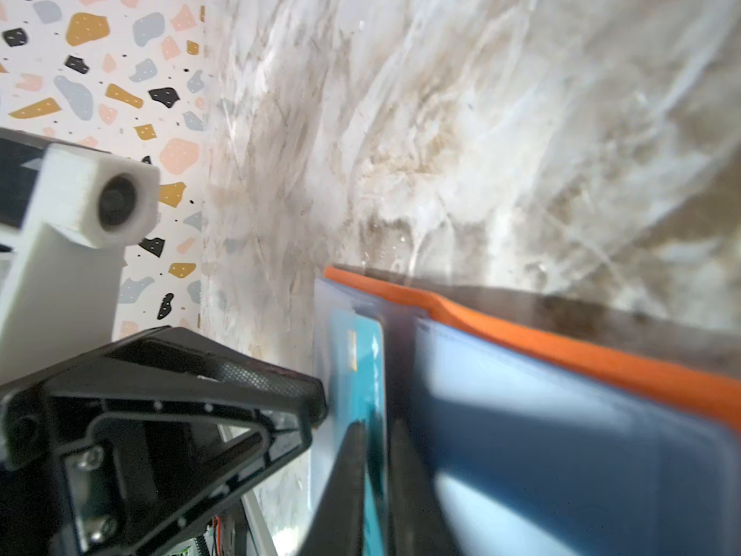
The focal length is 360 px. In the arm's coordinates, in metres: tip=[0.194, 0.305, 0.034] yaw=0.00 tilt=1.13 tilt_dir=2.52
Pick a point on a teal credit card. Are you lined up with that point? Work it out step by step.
Teal credit card: pixel (359, 382)
Going straight down, the gripper lands at: (434, 424)
Offset right in the picture ≈ -0.015 m
Offset up in the picture ≈ 0.009 m
Picture right, in the arm's axes = (cos(yaw), sin(yaw)) = (cos(0.00), sin(0.00)) = (1.000, 0.000)
Picture up, in the arm's axes = (-sin(yaw), cos(yaw)) = (0.000, 1.000)
Move = offset right × picture right + offset up × picture up = -0.015 × (1.000, 0.000) + 0.009 × (0.000, 1.000) = (-0.015, 0.009) m
Target = tip + move = (0.194, 0.305) + (-0.015, 0.009) = (0.179, 0.314) m
Distance to move = √((-0.015)² + 0.009²) = 0.017 m
Lined up (within 0.02 m)? 0.017 < 0.02, so yes
